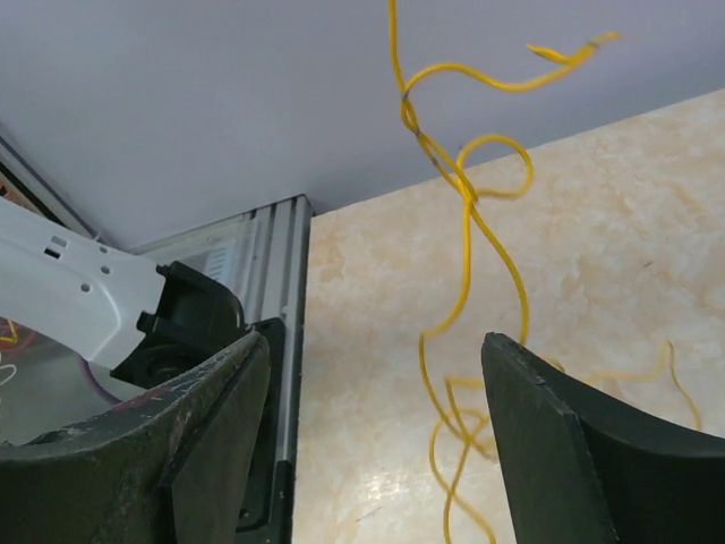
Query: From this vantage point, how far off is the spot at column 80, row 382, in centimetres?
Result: In camera coordinates, the spot at column 80, row 382 has a depth of 54.5 centimetres.
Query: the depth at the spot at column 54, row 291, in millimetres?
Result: Looking through the camera, the spot at column 54, row 291 is about 299 millimetres away.
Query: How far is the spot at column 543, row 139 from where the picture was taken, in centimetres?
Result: Seen from the camera, the spot at column 543, row 139 lies at a depth of 59.3 centimetres.
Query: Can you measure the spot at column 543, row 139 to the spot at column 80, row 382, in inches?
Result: As the crow flies, the spot at column 543, row 139 to the spot at column 80, row 382 is 23.7 inches.
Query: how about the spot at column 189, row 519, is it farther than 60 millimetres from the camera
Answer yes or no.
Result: yes
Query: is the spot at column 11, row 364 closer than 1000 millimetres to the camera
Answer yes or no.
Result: yes
